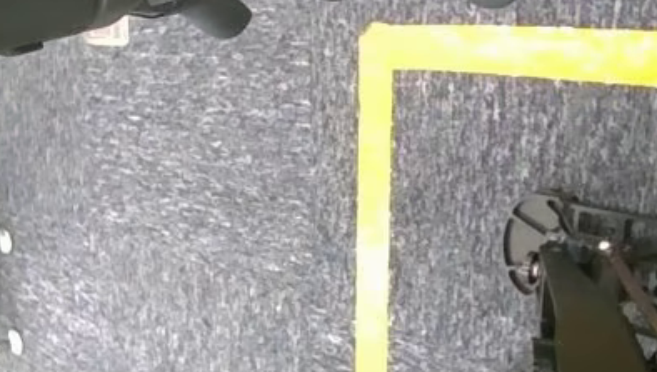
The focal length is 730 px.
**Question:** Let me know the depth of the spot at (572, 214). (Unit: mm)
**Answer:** Close to 677 millimetres.

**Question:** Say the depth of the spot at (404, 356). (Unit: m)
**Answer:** The depth is 0.851 metres.

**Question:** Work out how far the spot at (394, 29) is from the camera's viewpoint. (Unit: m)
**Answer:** Depth: 0.787 metres.

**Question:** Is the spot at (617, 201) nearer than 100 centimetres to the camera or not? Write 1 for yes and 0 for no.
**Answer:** 1

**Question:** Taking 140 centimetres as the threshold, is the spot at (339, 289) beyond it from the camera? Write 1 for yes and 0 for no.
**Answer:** 0

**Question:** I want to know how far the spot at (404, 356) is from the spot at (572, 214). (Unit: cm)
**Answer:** About 28.1 centimetres.

